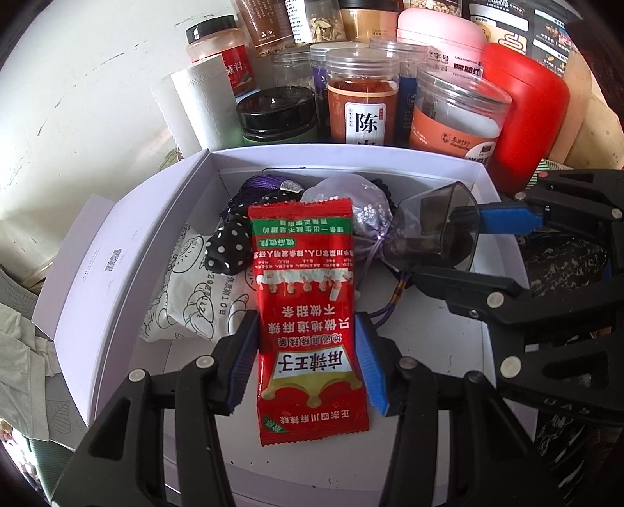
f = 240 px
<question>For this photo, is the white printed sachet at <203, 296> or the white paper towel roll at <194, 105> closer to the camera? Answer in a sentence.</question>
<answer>The nearer to the camera, of the white printed sachet at <203, 296> and the white paper towel roll at <194, 105>, is the white printed sachet.</answer>
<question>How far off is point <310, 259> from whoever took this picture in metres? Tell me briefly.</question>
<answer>The camera is separated from point <310, 259> by 0.116 metres.</answer>
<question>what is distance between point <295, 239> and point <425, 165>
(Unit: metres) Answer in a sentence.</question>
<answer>The direct distance between point <295, 239> and point <425, 165> works out to 0.115 metres.</answer>
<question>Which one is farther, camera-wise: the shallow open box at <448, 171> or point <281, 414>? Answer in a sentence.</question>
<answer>Looking at the shallow open box at <448, 171> and point <281, 414>, the one further back is the shallow open box at <448, 171>.</answer>
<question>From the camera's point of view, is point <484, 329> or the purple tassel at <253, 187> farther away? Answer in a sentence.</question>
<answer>In terms of distance to the camera, between the purple tassel at <253, 187> and point <484, 329> the larger belongs to the purple tassel at <253, 187>.</answer>
